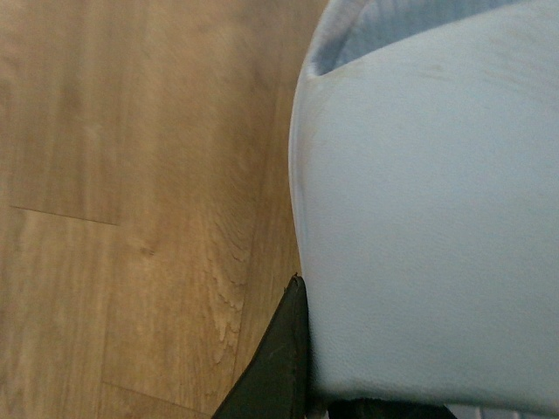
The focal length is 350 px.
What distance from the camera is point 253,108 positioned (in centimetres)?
22.7

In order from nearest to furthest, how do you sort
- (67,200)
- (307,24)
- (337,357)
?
(337,357) → (307,24) → (67,200)

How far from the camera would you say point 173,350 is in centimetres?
25.8

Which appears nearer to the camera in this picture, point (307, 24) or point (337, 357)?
point (337, 357)

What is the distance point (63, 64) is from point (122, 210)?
0.125 m

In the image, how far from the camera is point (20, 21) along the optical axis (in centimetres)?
27.7

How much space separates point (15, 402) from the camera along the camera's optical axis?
30.0 cm

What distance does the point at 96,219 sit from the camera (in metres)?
0.268

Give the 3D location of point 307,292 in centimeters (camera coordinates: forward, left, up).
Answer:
(7.9, -0.6, -1.8)

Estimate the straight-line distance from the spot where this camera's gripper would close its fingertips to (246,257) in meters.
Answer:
0.138

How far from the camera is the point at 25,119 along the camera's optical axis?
28.0 centimetres

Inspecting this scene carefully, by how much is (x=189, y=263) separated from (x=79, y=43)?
0.188 metres

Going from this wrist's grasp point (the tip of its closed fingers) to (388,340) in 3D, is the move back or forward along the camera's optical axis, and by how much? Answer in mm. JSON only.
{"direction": "back", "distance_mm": 31}

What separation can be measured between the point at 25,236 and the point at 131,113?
14.3 cm

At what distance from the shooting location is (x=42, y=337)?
0.290 m

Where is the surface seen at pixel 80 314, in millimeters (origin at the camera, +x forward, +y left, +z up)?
(278, 160, -81)

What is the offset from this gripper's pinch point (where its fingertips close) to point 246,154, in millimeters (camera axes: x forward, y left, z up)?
(129, 30, 61)

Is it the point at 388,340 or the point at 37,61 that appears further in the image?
the point at 37,61

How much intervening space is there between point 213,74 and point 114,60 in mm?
82

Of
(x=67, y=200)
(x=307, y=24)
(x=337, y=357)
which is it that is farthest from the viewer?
(x=67, y=200)

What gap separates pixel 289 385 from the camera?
0.060 m

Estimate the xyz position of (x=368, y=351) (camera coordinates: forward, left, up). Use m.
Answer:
(0.066, -0.017, -0.026)

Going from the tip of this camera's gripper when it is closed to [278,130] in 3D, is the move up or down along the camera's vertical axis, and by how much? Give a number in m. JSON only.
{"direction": "up", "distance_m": 0.075}

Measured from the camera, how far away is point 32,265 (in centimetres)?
28.8

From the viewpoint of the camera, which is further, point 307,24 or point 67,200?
point 67,200

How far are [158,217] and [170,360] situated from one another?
0.352ft

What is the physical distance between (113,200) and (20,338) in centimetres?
15.5
